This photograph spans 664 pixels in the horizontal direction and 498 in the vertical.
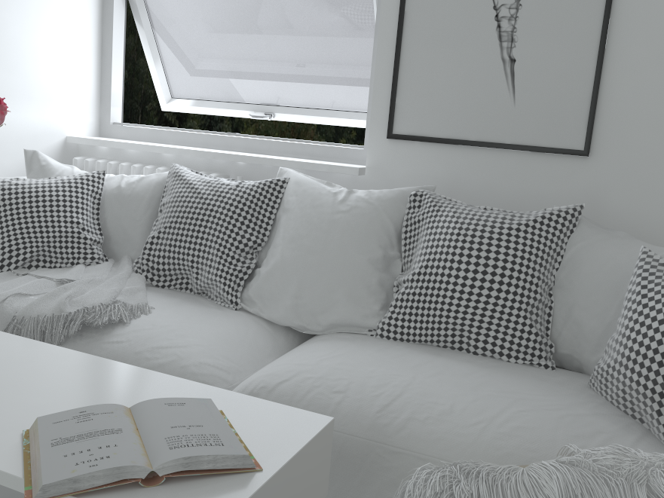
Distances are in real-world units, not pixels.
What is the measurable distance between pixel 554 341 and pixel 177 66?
92.4 inches

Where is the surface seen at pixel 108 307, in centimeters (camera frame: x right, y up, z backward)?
(-65, -17, -196)

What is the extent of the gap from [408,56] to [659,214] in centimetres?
103

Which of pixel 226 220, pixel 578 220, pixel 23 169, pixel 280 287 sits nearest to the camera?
pixel 578 220

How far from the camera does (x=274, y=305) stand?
2.12 meters

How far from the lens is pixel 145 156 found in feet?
9.76

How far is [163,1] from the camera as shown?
315cm

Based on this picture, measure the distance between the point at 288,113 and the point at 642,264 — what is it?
1991 millimetres

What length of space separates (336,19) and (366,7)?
0.50 feet

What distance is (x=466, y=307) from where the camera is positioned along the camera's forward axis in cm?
186

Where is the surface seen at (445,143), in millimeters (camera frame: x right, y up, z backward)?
(415, 384, -2431)

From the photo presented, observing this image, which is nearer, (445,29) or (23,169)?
(445,29)

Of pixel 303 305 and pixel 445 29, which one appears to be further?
pixel 445 29

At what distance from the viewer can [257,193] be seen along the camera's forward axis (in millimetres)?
2316

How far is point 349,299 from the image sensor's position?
2017 millimetres

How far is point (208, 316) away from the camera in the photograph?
2045 millimetres

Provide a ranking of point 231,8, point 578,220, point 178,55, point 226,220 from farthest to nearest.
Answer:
point 178,55
point 231,8
point 226,220
point 578,220

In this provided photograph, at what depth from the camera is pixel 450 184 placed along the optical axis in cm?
246

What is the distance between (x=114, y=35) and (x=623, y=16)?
2206mm

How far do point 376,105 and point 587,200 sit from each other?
0.84 meters

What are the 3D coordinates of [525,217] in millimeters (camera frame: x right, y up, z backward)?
(568, 93, -1958)

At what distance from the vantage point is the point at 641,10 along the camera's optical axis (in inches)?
84.5

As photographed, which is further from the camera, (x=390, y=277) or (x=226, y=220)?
(x=226, y=220)
